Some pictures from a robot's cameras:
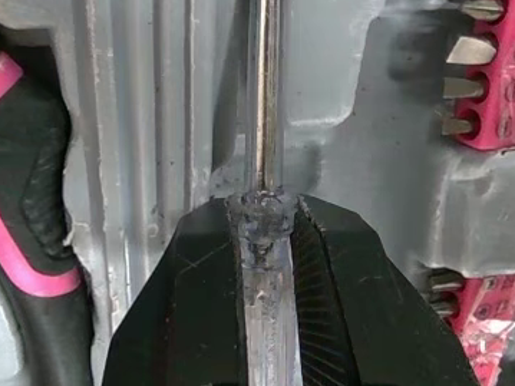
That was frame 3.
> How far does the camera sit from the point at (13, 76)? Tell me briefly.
Around 8.6 centimeters.
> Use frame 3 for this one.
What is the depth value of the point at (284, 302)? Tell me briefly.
The camera is 10.3 centimeters from the point at (284, 302).
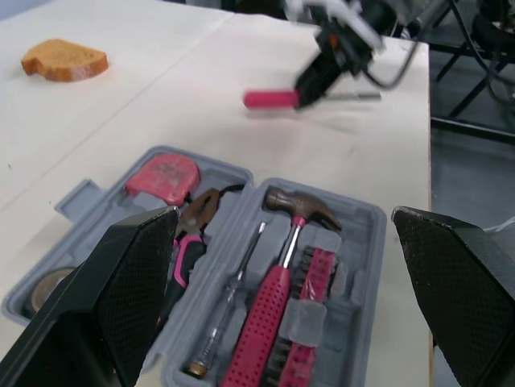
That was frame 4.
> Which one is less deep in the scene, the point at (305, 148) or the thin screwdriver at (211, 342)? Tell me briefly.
I'd say the thin screwdriver at (211, 342).
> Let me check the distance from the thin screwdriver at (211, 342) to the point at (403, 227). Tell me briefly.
Estimated: 16.5 centimeters.
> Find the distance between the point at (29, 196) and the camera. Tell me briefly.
Approximately 30.5 centimeters.
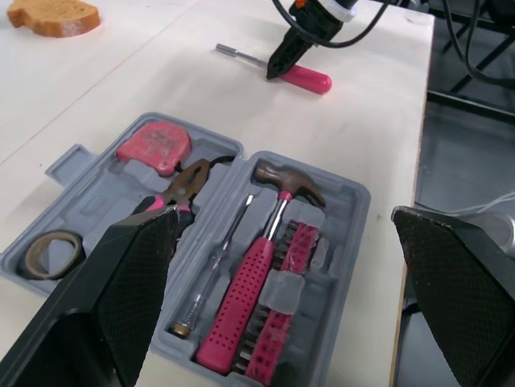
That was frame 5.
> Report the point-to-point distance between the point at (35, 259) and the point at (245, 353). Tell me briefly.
Around 17.4 centimeters, point to point.
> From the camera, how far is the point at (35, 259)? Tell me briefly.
23.9 centimeters from the camera.
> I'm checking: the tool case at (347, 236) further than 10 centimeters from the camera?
Yes.
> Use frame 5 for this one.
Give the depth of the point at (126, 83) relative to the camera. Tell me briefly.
39.0 centimeters or so.
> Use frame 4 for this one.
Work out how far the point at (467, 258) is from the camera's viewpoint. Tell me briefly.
Roughly 6.8 centimeters.
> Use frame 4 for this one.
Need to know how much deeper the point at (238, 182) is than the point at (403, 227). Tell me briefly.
22.2 centimeters.
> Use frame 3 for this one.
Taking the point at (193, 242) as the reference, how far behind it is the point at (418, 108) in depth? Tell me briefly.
The point at (418, 108) is farther by 3.8 centimeters.
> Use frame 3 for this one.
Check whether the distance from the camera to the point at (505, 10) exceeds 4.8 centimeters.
Yes.
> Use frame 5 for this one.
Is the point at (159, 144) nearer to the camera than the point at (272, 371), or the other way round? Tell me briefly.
The nearer one is the point at (272, 371).
